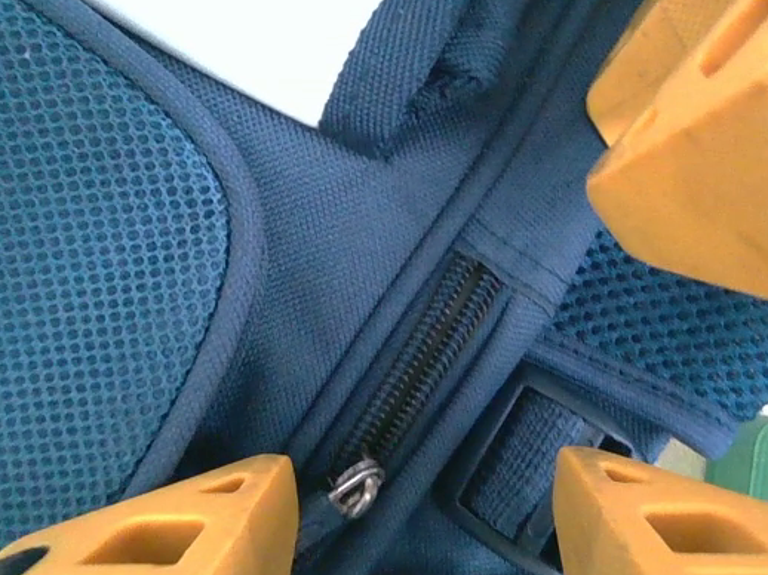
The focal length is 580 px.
Operator: Where would the buckle land, bottom or top, once the image is given a quarter-turn counterclockwise?
Robot: top
Operator: Turning the photo upside down by spinning it 180 degrees, on which side would the buckle appear, left or right?
Robot: left
